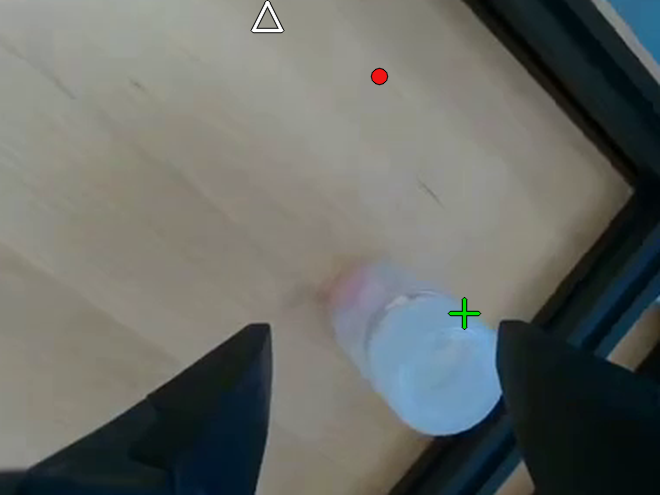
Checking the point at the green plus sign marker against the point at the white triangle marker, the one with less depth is the point at the green plus sign marker.
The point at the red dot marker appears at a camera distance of 180 millimeters.
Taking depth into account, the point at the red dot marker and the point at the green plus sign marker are 82 millimeters apart.
